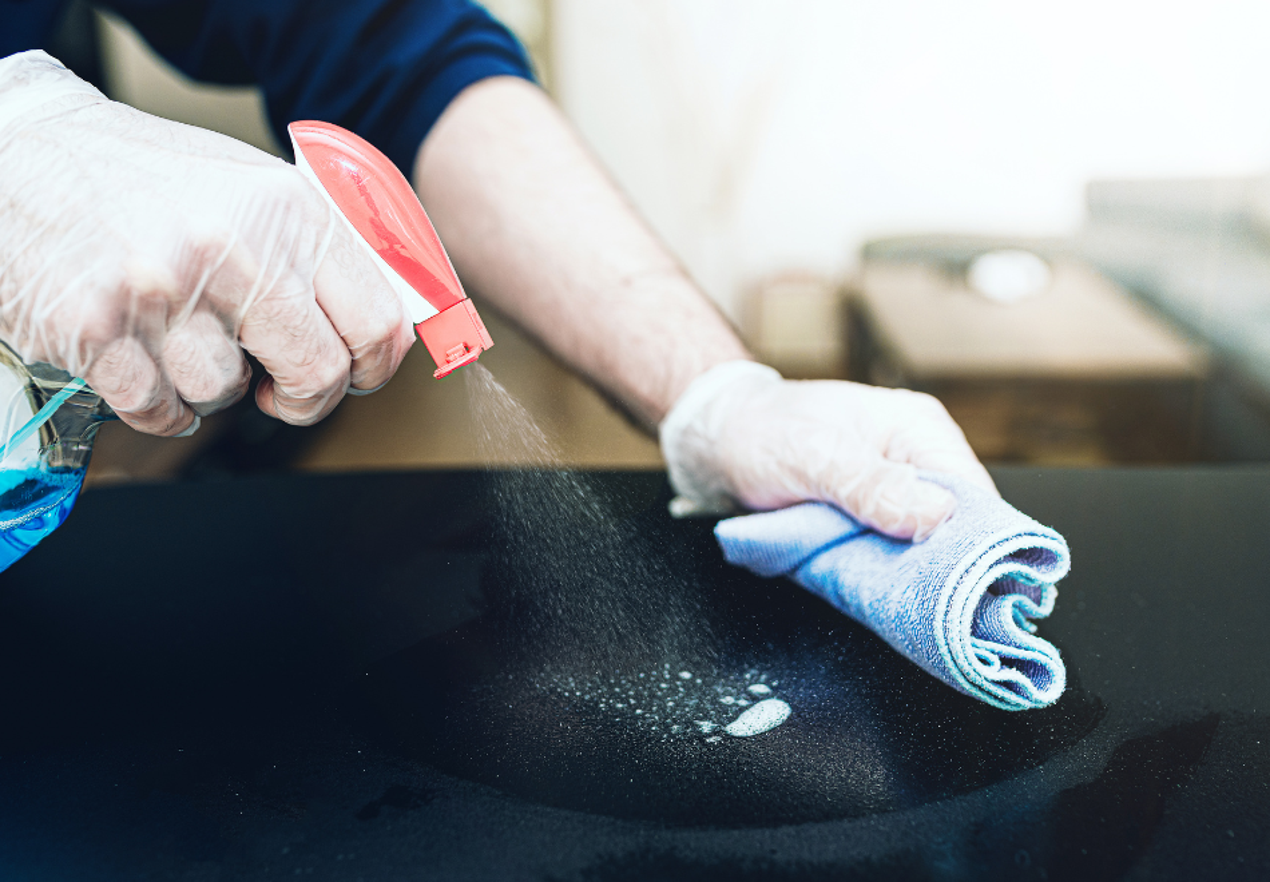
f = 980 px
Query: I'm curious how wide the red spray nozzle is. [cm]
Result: 2.5 centimetres
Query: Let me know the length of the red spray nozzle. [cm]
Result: 10.4 centimetres
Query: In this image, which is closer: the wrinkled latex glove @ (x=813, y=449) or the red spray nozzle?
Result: the red spray nozzle
